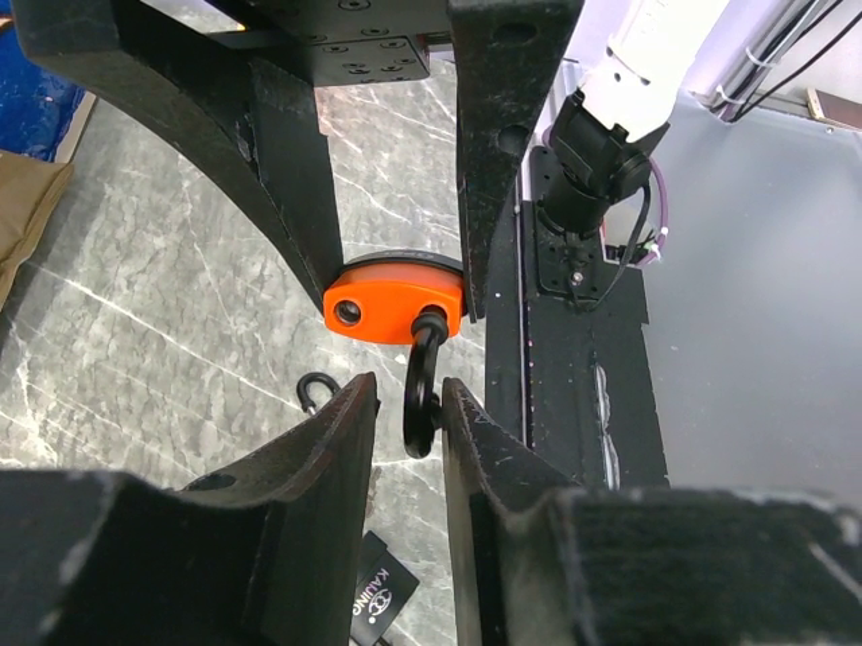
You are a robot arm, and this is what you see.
### Estimate the distance between the camera and the shackle. Round it.
It's roughly 12 centimeters from the lens.

